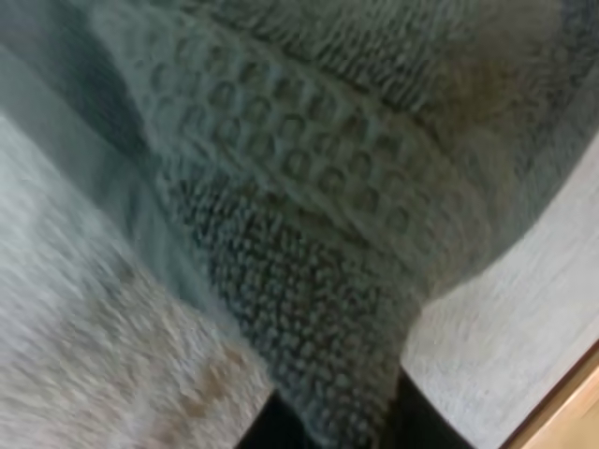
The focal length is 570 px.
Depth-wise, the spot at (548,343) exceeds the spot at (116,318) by 6.4 centimetres.
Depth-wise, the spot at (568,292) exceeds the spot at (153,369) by 5.0 centimetres.
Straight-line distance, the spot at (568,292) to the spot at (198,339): 17.4 centimetres.
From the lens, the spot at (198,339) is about 22.1 centimetres away.
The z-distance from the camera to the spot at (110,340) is 21.8 centimetres.
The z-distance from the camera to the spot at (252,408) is 22.8 centimetres.
